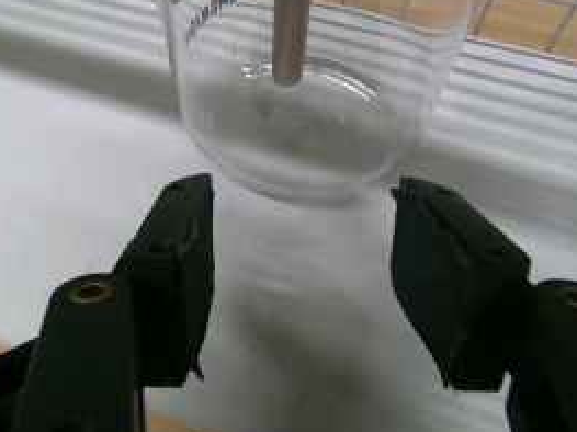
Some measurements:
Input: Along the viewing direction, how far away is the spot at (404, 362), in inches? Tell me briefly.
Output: Roughly 4.5 inches.
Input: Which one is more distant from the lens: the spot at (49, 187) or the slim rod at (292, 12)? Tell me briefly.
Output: Probably the spot at (49, 187).
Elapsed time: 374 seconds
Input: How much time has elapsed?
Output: 374 seconds
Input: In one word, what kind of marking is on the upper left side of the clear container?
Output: Lettering
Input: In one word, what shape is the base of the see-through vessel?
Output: Round
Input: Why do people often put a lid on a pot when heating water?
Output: A lid keeps heat in, so the water boils faster.
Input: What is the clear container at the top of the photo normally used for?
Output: It is normally used for holding liquids or other contents.
